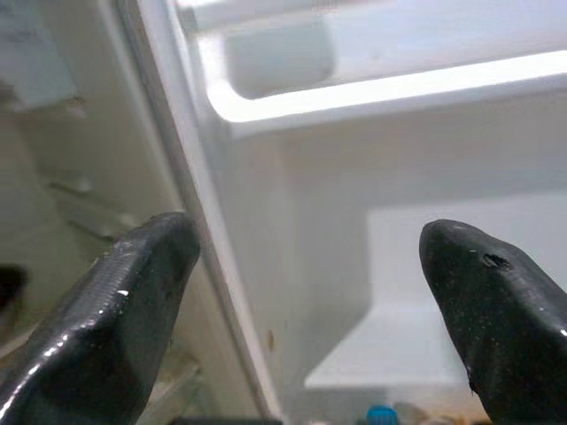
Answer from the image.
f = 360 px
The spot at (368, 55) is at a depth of 7 in.
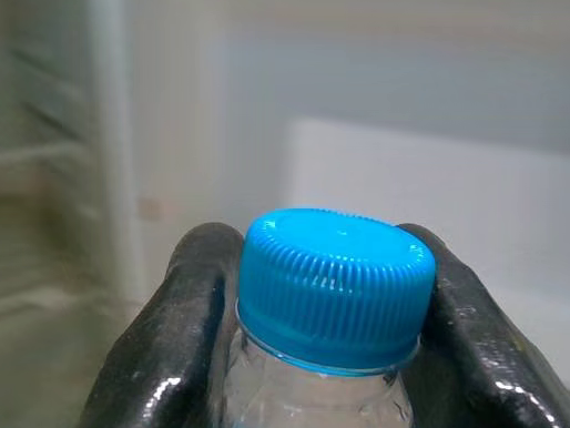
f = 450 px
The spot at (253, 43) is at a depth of 11 in.
